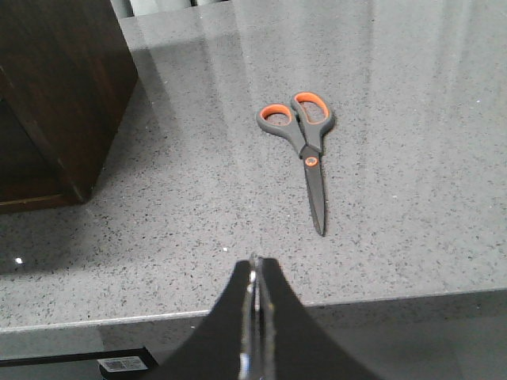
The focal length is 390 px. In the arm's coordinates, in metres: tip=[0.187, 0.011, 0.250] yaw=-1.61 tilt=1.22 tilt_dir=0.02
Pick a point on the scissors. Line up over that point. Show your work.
Scissors: pixel (303, 132)
Going straight down, the gripper lands: below the picture
Offset right in the picture: about 0.030 m
Offset up in the picture: about 0.259 m
Picture right, in the arm's axes = (cos(yaw), sin(yaw)) = (cos(-1.61), sin(-1.61)) = (-0.039, -0.999)
Picture up, in the arm's axes = (-sin(yaw), cos(yaw)) = (0.999, -0.039)
Move = offset right * picture right + offset up * picture up = 0.030 * (-0.039, -0.999) + 0.259 * (0.999, -0.039) = (0.258, -0.040) m
Target = tip + move = (0.187, 0.011) + (0.258, -0.040) = (0.445, -0.029) m
Distance to move = sqrt(0.258^2 + (-0.040)^2) = 0.261 m
Lined up to begin with (within 0.02 m)? 0.261 >= 0.02, so no
